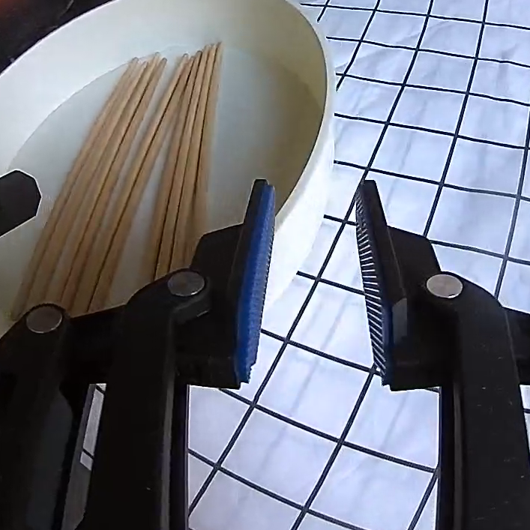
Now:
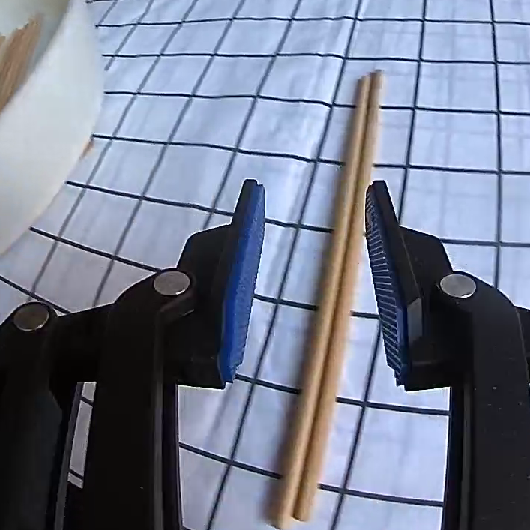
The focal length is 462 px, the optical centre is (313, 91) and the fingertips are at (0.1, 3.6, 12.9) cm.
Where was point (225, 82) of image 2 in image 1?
[477, 173]
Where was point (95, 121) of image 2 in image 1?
[325, 196]
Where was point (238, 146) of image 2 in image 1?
[507, 253]
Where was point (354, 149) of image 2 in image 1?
out of view
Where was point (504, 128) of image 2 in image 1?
out of view
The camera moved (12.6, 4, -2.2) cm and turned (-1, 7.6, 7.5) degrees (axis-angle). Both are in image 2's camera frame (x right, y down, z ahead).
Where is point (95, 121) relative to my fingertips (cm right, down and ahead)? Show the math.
In image 1: (325, 196)
Lens distortion: too large to triangulate
Estimated depth ≈ 28.6 cm
Right of the camera ≈ -14.7 cm
Down from the camera ≈ 2.0 cm
Offset = (right, down, depth) − fingertips = (-14.7, 2.0, 28.6) − (0.1, 3.6, 12.9) = (-14.8, -1.6, 15.7) cm
Would the fingertips close on that exact spot? no
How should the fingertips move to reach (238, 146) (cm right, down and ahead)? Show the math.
In image 1: (507, 253)
Lens distortion: too large to triangulate
Estimated depth ≈ 25.6 cm
Right of the camera ≈ -4.3 cm
Down from the camera ≈ 3.1 cm
Offset = (right, down, depth) − fingertips = (-4.3, 3.1, 25.6) − (0.1, 3.6, 12.9) = (-4.4, -0.5, 12.7) cm
Would the fingertips close on that exact spot? no
